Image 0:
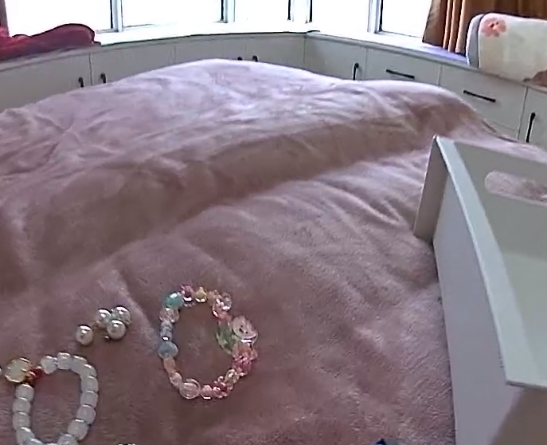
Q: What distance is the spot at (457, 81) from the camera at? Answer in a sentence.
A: In camera coordinates, the spot at (457, 81) has a depth of 5.7ft.
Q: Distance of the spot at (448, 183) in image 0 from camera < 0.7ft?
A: no
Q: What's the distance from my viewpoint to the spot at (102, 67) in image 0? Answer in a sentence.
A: The spot at (102, 67) in image 0 lies at roughly 5.2ft from the camera.
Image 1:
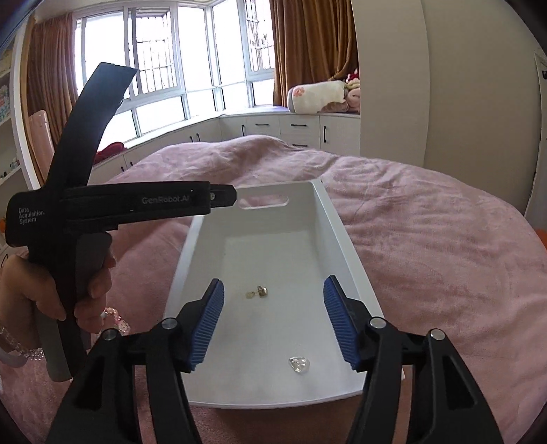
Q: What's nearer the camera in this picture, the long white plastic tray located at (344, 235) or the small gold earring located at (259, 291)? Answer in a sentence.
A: From the camera's viewpoint, the closer of the long white plastic tray located at (344, 235) and the small gold earring located at (259, 291) is the long white plastic tray.
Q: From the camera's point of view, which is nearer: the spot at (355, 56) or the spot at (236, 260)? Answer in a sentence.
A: Measured from the camera, the closer of the spot at (355, 56) and the spot at (236, 260) is the spot at (236, 260).
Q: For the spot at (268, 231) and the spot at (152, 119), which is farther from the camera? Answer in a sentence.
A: Seen from the camera, of the spot at (268, 231) and the spot at (152, 119) the further one is the spot at (152, 119).
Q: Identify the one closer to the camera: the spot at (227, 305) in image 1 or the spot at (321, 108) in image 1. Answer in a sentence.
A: Weighing the spot at (227, 305) in image 1 against the spot at (321, 108) in image 1 for camera distance, the nearer is the spot at (227, 305) in image 1.
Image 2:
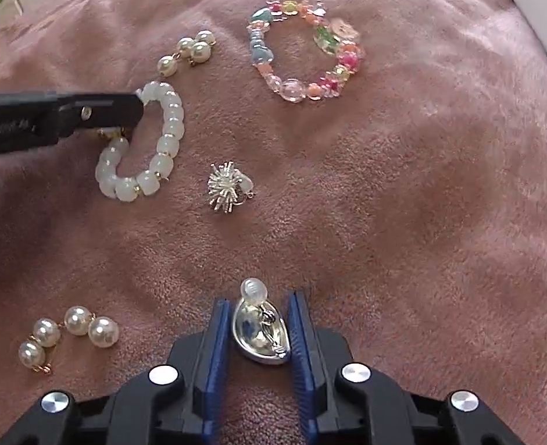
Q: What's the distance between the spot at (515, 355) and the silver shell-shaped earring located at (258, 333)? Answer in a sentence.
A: Between the spot at (515, 355) and the silver shell-shaped earring located at (258, 333), the distance is 0.3ft.
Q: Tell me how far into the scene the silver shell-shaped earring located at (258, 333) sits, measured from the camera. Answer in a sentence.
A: As far as I can tell, the silver shell-shaped earring located at (258, 333) is 0.4ft from the camera.
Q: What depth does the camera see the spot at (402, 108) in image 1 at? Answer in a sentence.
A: The spot at (402, 108) in image 1 sits 2.8ft from the camera.
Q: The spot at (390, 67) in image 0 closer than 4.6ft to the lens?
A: no
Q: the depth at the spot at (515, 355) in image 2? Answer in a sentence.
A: As far as I can tell, the spot at (515, 355) in image 2 is 0.3ft from the camera.
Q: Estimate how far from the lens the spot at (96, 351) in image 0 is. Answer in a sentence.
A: Looking through the camera, the spot at (96, 351) in image 0 is about 0.9ft away.
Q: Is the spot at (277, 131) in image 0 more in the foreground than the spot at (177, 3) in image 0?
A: yes
